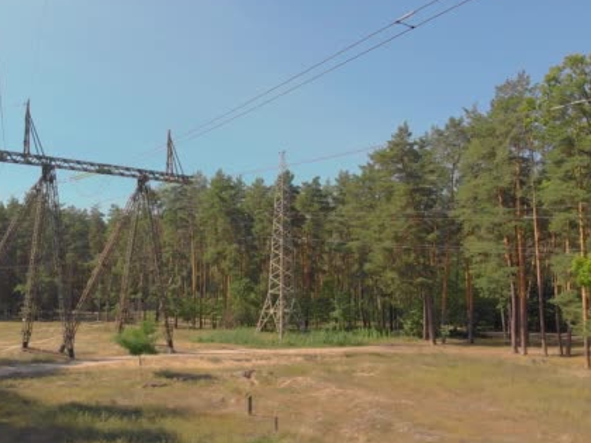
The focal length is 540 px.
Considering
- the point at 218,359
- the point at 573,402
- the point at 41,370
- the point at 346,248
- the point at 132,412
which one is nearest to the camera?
the point at 132,412

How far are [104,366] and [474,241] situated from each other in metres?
29.1

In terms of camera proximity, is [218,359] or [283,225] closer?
[218,359]

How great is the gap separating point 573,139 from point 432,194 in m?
18.3

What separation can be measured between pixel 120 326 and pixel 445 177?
32.8 meters

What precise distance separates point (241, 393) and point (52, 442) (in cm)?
980

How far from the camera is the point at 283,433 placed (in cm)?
1595

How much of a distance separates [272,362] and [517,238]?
67.2ft

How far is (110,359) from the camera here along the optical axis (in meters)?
33.6

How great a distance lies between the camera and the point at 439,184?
54398 millimetres

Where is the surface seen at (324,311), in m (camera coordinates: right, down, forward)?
(3.24, 10.30, 61.87)

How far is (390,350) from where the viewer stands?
4183 cm

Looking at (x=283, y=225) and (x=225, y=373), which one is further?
(x=283, y=225)

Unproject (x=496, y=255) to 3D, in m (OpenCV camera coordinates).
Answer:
(14.77, 2.51, 41.04)

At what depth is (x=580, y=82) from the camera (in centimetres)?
3392

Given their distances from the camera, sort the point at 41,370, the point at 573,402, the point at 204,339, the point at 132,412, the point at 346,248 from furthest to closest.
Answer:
the point at 346,248, the point at 204,339, the point at 41,370, the point at 573,402, the point at 132,412

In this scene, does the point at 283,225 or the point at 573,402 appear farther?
the point at 283,225

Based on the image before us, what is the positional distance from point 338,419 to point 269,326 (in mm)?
37158

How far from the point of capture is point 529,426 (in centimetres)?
1803

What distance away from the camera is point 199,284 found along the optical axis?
7813 centimetres

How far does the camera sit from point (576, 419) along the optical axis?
18877 millimetres

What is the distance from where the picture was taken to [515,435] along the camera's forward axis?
55.6 feet

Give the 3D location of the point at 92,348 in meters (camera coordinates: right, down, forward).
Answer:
(-15.56, 9.70, 40.14)
